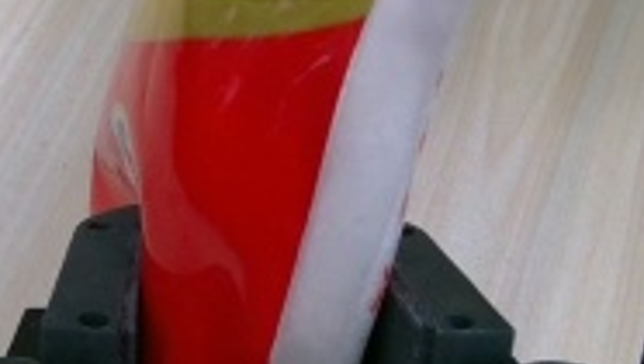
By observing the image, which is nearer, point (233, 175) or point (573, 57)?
point (233, 175)

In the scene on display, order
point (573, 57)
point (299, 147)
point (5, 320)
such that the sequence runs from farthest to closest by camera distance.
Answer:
1. point (573, 57)
2. point (5, 320)
3. point (299, 147)

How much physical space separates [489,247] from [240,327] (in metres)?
0.183

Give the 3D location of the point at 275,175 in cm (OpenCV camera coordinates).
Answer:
(-0.5, -0.1, 7.8)

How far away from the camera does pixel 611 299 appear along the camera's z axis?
258 millimetres

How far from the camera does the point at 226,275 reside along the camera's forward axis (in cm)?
8.1

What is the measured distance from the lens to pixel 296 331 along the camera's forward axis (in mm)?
81

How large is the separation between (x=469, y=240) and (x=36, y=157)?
140 mm

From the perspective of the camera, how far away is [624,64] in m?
0.302

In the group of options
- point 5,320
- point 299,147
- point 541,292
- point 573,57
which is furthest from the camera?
point 573,57

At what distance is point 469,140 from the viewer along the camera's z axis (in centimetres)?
26.9

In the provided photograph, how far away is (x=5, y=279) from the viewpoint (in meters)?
0.206

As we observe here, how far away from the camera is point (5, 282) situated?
20.5 centimetres

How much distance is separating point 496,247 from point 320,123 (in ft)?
0.616

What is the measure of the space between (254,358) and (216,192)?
0.062 feet

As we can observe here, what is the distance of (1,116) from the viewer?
22.7 cm

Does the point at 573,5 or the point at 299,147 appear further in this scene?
the point at 573,5

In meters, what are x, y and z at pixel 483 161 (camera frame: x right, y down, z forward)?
(0.052, -0.006, 0.267)

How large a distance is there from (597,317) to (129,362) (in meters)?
0.205

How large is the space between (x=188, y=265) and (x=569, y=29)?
0.251m

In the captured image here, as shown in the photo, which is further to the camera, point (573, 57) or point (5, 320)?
point (573, 57)

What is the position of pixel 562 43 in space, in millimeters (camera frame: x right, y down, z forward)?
(85, -49, 298)

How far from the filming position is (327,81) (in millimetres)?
77
